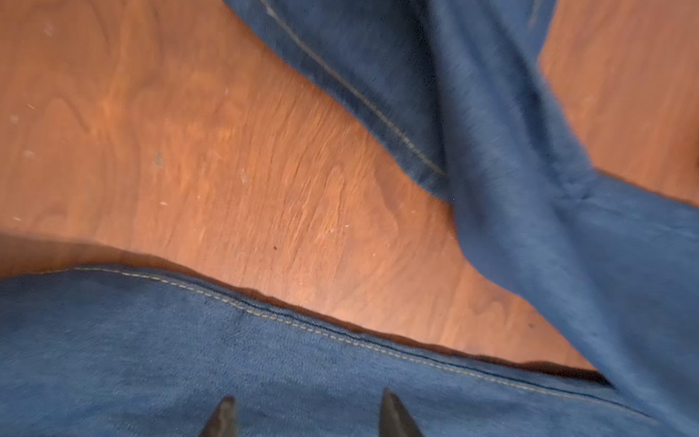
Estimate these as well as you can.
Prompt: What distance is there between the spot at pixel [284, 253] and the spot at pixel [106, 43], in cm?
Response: 13.1 cm

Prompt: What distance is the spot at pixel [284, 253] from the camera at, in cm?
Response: 19.9 cm

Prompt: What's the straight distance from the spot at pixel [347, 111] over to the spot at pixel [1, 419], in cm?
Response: 20.9 cm

